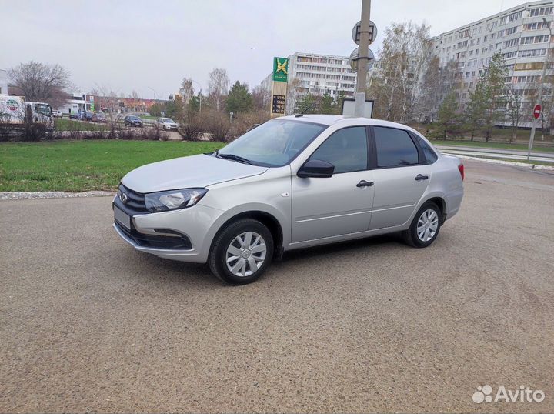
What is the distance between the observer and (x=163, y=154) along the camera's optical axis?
15305 millimetres

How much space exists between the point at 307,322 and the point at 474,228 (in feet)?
15.4

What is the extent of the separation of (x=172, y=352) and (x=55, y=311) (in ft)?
4.09

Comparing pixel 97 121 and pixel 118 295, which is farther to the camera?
pixel 97 121

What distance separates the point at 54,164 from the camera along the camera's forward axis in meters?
11.5

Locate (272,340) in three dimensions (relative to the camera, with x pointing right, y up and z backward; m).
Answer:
(-0.03, -1.04, -3.18)

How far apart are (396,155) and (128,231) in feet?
11.1

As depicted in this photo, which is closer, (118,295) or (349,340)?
(349,340)

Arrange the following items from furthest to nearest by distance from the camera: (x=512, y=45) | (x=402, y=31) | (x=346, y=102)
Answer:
1. (x=512, y=45)
2. (x=402, y=31)
3. (x=346, y=102)

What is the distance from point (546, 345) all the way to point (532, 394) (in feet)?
2.64

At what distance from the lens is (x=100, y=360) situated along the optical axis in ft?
9.27

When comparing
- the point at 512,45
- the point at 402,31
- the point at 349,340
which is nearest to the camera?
the point at 349,340

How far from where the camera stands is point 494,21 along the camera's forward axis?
74.7 meters

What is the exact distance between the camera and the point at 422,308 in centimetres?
385

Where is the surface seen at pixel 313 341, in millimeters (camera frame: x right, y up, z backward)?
(287, -1054, -3193)

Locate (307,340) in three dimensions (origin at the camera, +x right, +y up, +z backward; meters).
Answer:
(0.24, -1.05, -3.20)

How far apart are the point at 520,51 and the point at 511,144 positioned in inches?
1329

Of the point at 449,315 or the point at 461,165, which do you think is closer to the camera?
the point at 449,315

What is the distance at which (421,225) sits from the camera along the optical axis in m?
5.61

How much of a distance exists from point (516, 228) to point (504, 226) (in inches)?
7.7

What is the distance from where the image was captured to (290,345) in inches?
123

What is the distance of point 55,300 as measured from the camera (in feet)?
12.0

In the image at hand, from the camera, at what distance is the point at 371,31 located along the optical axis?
10.2m
